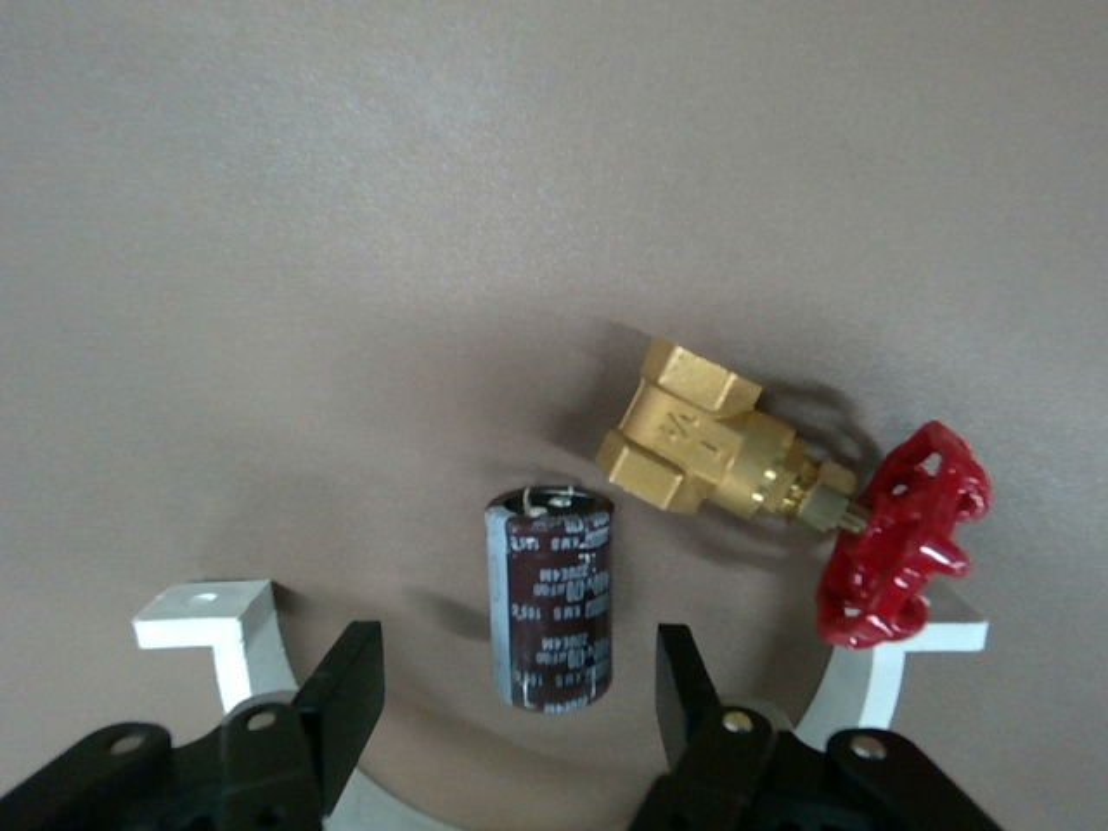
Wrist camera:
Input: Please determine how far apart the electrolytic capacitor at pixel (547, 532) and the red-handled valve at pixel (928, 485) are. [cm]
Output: About 7.8 cm apart.
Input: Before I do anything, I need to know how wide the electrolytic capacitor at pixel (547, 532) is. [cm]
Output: My estimate is 2.8 cm.
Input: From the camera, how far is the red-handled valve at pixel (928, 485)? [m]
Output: 0.133 m or so.
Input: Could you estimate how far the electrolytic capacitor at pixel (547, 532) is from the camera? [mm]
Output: Approximately 147 mm.
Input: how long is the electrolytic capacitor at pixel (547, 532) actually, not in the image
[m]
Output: Approximately 0.052 m.
